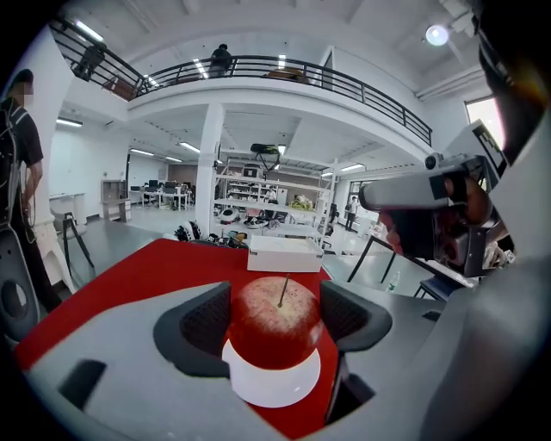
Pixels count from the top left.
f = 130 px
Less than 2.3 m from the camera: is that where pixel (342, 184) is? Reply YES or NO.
NO
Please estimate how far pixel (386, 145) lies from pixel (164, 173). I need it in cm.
around 836 cm
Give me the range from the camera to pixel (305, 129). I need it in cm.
around 265 cm
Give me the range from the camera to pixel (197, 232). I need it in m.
around 1.87 m
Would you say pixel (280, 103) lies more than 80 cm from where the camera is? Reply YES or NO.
YES
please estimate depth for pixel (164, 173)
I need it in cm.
around 508 cm
